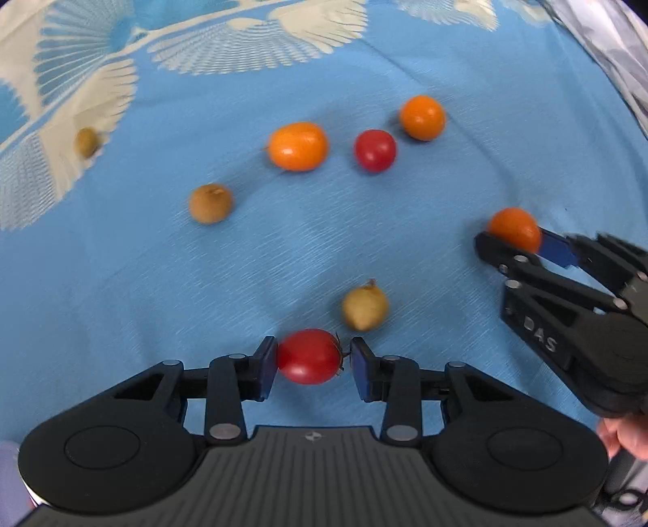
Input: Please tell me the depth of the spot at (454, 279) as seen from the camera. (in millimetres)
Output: Close to 170 millimetres.
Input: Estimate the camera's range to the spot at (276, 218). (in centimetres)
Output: I'd estimate 18.3 centimetres.
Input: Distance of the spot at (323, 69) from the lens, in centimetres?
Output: 22.6 centimetres from the camera.
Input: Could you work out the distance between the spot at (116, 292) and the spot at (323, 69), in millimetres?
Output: approx 247 millimetres
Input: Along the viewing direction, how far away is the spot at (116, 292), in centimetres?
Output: That's 16.9 centimetres.
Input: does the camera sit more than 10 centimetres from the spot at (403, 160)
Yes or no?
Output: yes
